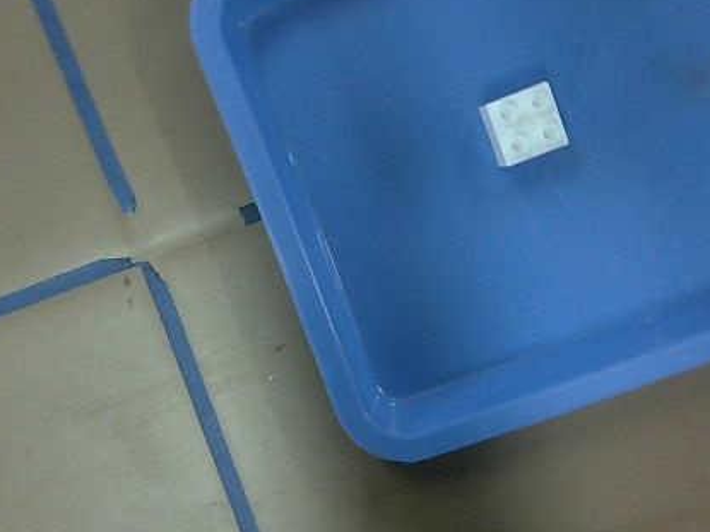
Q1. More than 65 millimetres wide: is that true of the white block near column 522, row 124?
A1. No

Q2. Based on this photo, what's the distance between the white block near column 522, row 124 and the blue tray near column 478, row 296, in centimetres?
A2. I get 9.3 centimetres.

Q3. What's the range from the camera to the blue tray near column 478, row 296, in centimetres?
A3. It's about 42.1 centimetres away.

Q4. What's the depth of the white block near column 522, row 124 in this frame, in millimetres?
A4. Approximately 391 millimetres.

